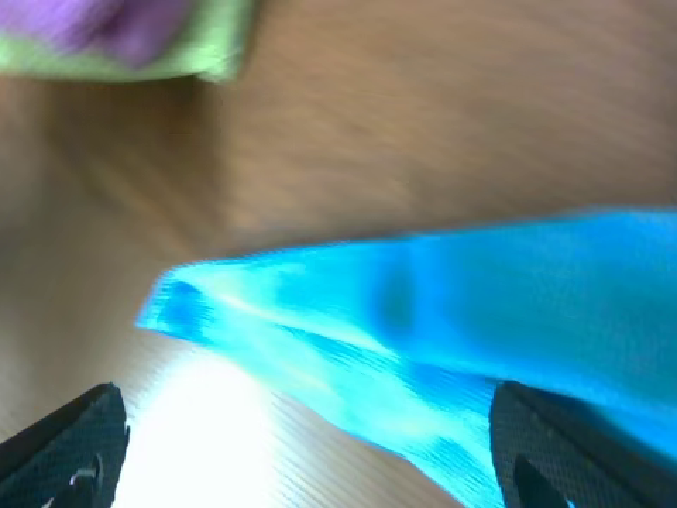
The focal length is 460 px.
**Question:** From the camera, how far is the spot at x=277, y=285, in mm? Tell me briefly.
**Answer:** 183 millimeters from the camera.

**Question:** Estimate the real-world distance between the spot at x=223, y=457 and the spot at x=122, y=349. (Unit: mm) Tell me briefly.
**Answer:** Looks like 76 millimeters.

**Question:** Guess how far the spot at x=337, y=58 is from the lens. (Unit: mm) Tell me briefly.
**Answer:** Looks like 232 millimeters.

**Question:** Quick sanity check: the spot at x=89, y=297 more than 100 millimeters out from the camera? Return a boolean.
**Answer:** True

